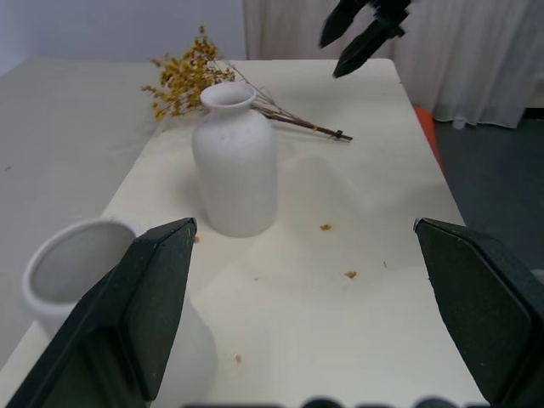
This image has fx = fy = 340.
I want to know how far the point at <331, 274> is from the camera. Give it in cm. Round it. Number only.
30

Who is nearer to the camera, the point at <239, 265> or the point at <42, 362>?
point at <42, 362>

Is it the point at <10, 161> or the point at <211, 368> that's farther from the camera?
point at <10, 161>

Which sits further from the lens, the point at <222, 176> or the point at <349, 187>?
point at <349, 187>

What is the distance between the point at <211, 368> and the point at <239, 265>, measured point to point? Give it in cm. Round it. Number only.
9

